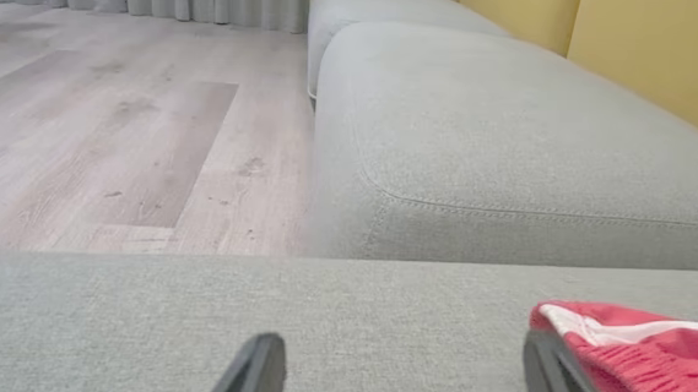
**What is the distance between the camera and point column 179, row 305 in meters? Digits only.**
0.278

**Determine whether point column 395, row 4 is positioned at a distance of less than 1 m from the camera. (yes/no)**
No.

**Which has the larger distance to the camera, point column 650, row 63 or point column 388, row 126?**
point column 650, row 63

